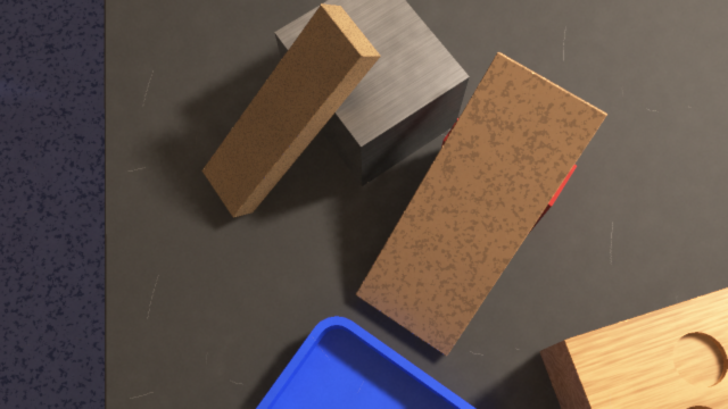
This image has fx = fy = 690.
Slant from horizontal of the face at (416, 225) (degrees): 34
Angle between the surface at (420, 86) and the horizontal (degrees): 0
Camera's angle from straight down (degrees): 18
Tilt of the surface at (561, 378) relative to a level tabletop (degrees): 90
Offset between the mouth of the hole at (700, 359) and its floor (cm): 0.6
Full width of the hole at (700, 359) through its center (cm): 3.6
